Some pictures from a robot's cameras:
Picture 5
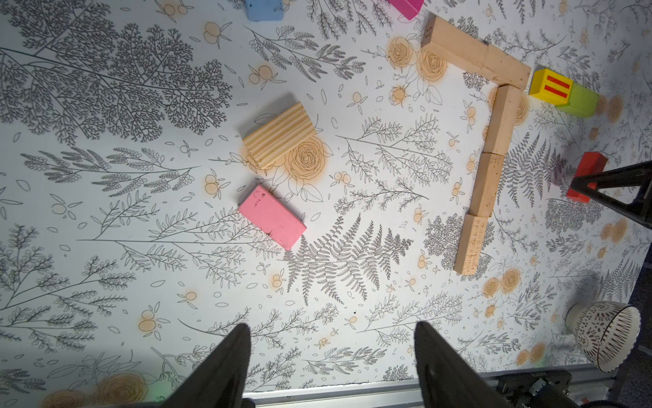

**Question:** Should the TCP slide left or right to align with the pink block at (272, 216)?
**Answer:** left

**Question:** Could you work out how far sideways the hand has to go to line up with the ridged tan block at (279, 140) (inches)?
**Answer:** left 1.7 inches

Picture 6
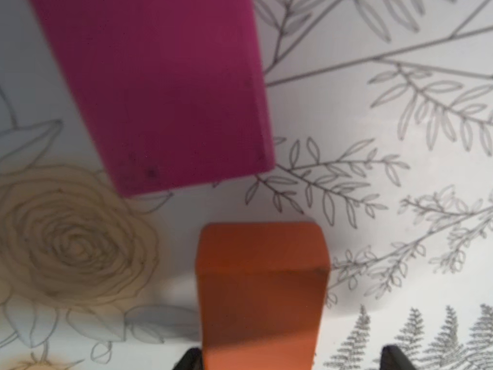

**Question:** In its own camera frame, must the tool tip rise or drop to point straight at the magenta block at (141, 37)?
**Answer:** up

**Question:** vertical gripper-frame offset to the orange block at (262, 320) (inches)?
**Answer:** up 0.9 inches

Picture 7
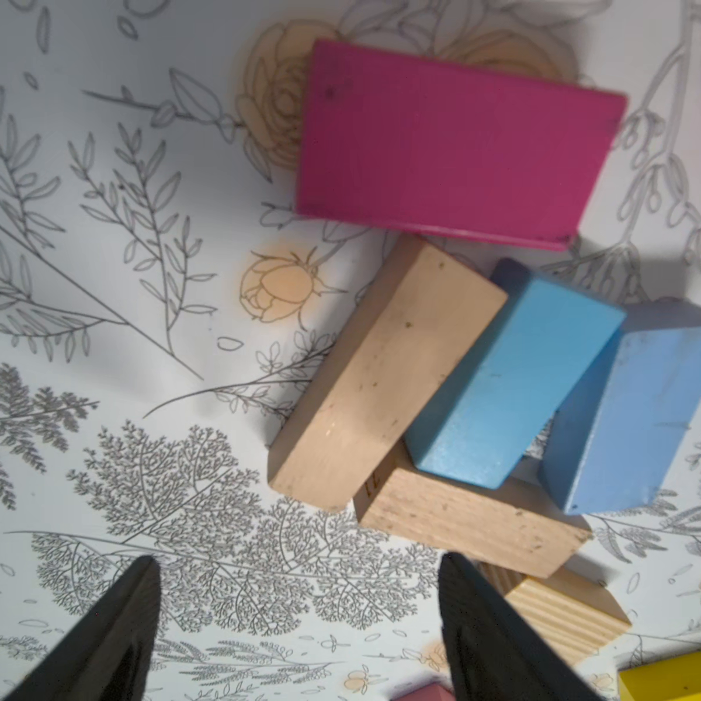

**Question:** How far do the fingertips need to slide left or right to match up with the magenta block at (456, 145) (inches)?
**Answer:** right 1.2 inches

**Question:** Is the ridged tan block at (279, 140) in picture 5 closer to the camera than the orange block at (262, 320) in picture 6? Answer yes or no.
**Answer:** no

